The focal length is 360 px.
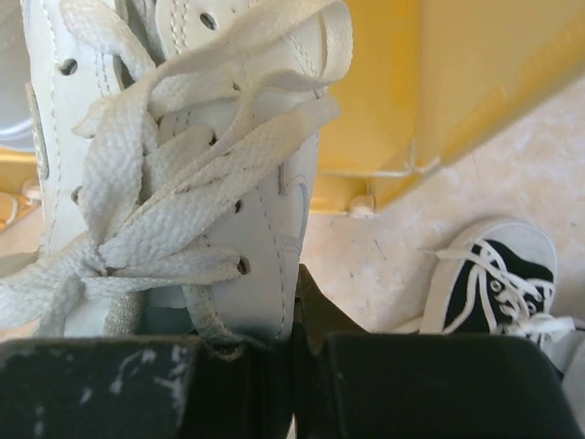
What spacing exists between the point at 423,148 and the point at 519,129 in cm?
24.6

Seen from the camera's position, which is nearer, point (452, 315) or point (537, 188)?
point (452, 315)

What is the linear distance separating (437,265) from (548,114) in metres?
0.208

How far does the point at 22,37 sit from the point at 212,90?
0.133 m

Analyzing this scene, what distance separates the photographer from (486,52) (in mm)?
139

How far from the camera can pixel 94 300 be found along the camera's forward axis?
75 millimetres

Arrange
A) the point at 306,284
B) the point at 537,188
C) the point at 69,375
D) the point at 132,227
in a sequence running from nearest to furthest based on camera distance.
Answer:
the point at 69,375, the point at 132,227, the point at 306,284, the point at 537,188

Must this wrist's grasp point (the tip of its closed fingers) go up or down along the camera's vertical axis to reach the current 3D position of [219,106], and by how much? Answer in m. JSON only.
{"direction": "up", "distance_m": 0.047}

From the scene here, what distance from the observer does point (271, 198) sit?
85mm

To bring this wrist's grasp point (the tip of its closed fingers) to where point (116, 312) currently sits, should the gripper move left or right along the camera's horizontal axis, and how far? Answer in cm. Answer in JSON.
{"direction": "left", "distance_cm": 3.3}

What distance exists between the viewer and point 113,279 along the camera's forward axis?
0.072 m

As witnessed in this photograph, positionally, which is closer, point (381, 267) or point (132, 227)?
point (132, 227)

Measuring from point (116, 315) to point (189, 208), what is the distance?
2.8 centimetres

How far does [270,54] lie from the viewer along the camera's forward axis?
0.091 m

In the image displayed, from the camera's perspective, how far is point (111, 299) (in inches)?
2.96

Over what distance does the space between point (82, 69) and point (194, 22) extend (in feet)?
0.092

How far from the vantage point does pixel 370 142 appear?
8.54 inches

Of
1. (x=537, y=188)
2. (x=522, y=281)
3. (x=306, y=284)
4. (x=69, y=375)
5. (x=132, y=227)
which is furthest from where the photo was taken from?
(x=537, y=188)

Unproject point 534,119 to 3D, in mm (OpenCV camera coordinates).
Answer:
(261, -111, 383)

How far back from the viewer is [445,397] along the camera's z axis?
0.030m

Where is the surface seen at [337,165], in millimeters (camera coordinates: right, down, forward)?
(27, -34, 216)

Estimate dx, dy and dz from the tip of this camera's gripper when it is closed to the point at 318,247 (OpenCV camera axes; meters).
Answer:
(0.030, 0.005, 0.219)

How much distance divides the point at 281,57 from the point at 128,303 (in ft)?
0.231

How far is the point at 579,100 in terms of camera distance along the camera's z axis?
0.385 metres

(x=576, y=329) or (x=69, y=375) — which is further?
(x=576, y=329)

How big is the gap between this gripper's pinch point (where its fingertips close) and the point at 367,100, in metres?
0.129

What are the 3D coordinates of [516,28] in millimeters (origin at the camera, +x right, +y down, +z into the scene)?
(75, -65, 118)
